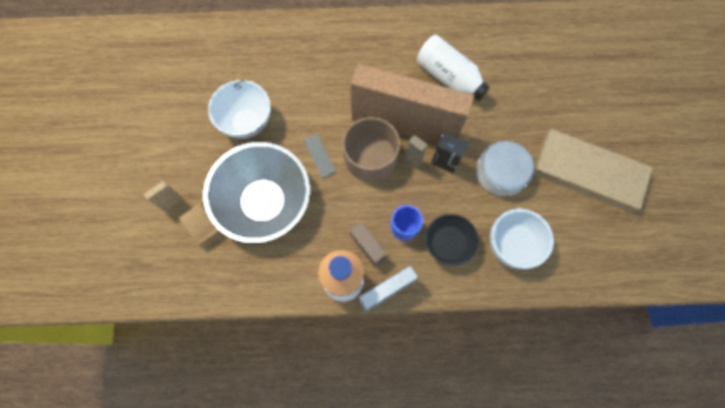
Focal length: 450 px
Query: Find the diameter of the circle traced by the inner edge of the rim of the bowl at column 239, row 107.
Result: 9 centimeters
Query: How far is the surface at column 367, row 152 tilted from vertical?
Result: 90°
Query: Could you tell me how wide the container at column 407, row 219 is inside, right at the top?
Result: 4 centimeters
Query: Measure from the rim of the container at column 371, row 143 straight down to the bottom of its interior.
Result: 5 centimeters
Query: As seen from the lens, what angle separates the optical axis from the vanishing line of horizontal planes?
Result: 72°
